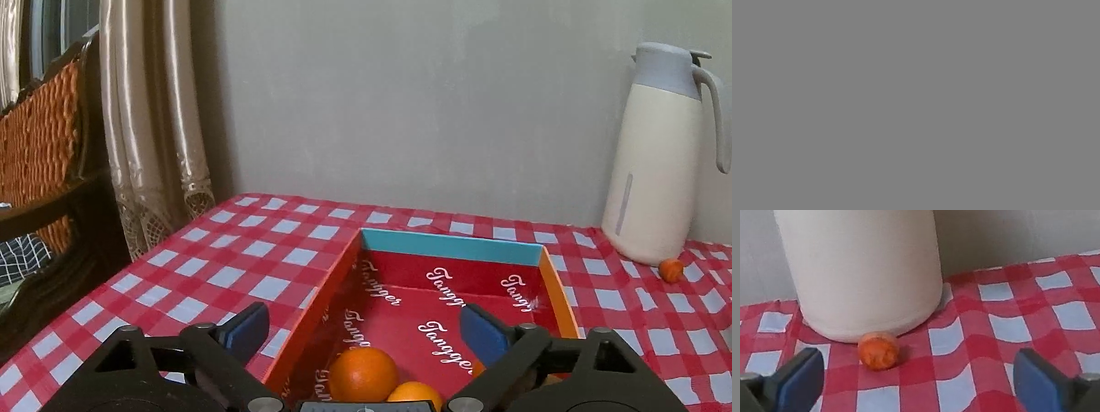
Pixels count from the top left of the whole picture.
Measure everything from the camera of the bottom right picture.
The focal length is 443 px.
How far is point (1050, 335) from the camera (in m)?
0.322
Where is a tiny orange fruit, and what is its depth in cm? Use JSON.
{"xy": [878, 352], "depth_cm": 31.1}
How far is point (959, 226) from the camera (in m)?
0.469
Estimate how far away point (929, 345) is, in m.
0.338
